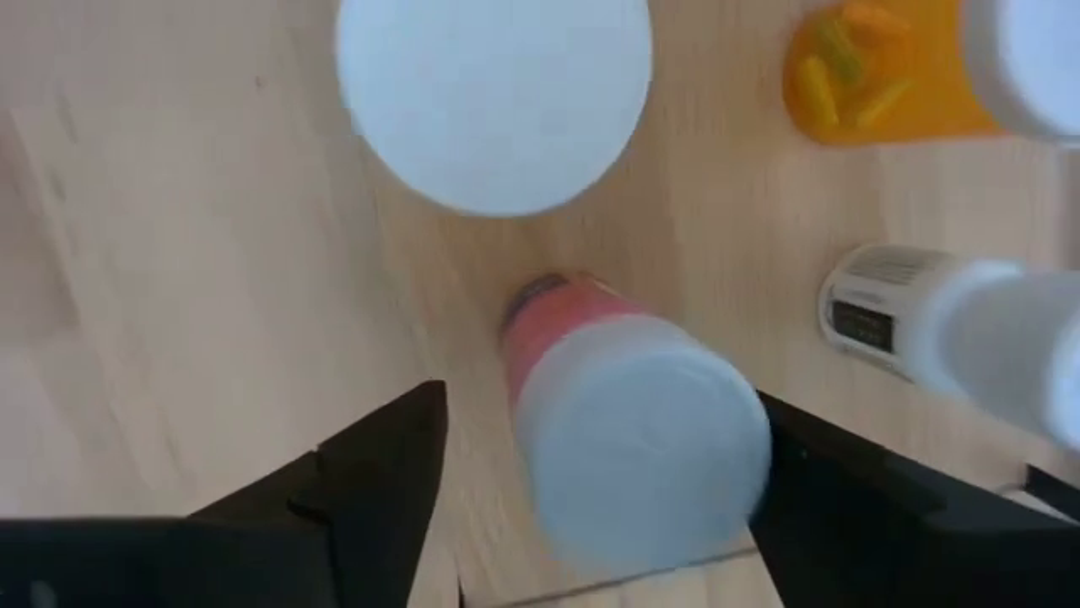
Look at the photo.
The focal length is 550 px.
- In three-dimensional space, how far apart are the larger white bottle @ (962, 321) and the white cap @ (643, 421)?
- My estimate is 0.087 meters.
- how far away is the white cap @ (643, 421) from the camera in this shot
- Depth: 0.084 meters.
- How wide is the white cap @ (643, 421) where the fingers would close on it?
- Around 0.037 meters across.
- What's the distance from my viewpoint to the larger white bottle?
- 0.120 meters, roughly.
